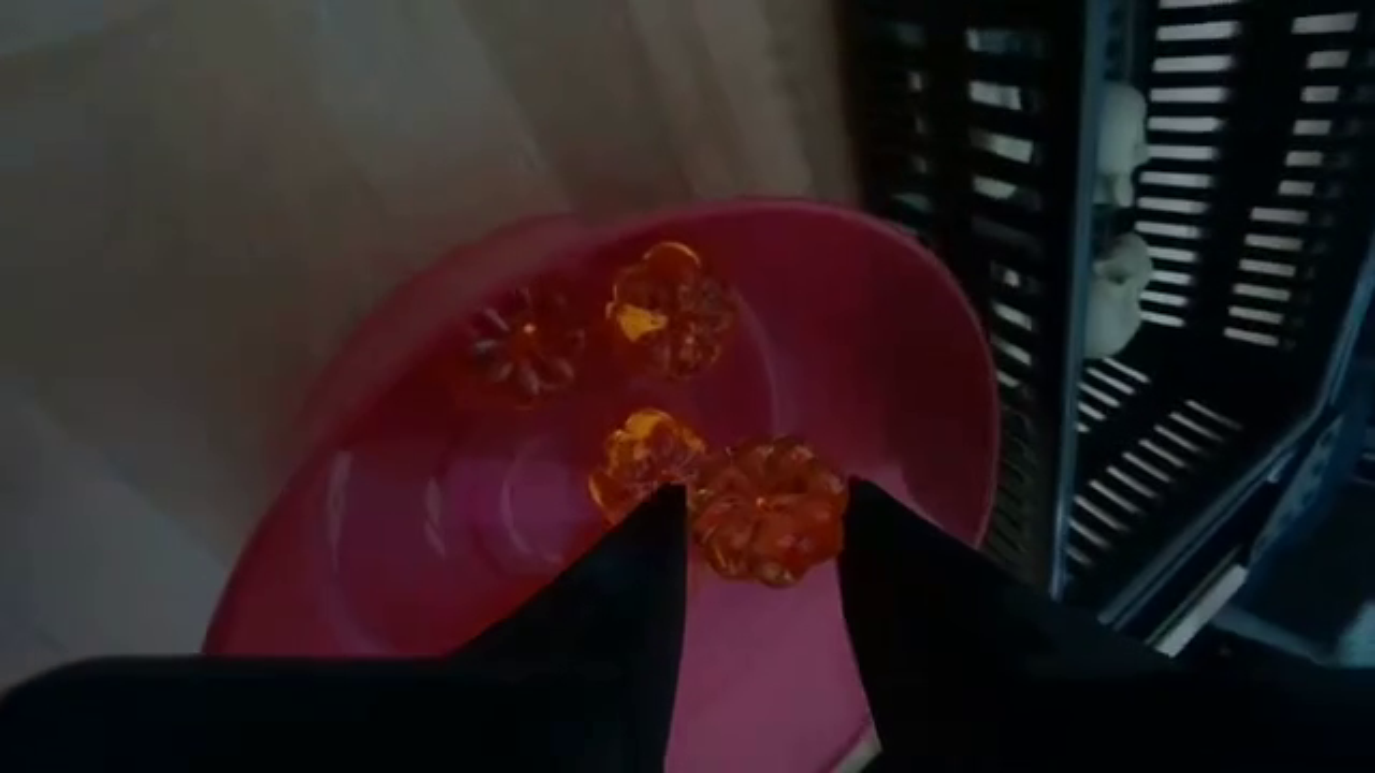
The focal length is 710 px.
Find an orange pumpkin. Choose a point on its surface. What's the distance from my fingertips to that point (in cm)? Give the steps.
Where the fingertips would meet: at (756, 510), depth: about 10.9 cm
Orange pumpkin: at (765, 497), depth: about 9.7 cm
Forward = object depth - fingertip depth = 9.7 - 10.9 = -1.2 cm
Right of the fingertips: about 0.0 cm
Down from the fingertips: about -0.4 cm
Straight-line distance = sqrt(forward^2 + right^2 + down^2) = sqrt((-1.2)^2 + 0.0^2 + (-0.4)^2) = 1.3 cm
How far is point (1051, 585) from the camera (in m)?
0.140
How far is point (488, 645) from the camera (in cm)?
6.2
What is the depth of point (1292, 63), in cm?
14.6
